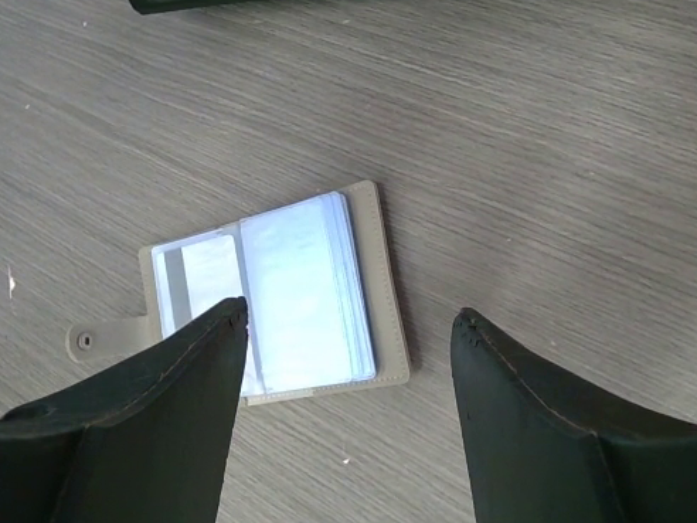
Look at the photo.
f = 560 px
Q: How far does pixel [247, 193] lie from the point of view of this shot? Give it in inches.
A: Seen from the camera, pixel [247, 193] lies at a depth of 12.7 in.
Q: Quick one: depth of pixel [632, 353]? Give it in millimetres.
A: In camera coordinates, pixel [632, 353] has a depth of 246 mm.
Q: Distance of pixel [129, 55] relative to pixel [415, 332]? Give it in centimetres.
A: The actual distance between pixel [415, 332] and pixel [129, 55] is close to 25.9 cm.
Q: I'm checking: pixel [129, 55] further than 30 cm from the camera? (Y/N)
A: Y.
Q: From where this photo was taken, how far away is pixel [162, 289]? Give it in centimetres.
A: From the lens, pixel [162, 289] is about 32.9 cm away.
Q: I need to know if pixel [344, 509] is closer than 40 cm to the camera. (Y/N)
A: Y.
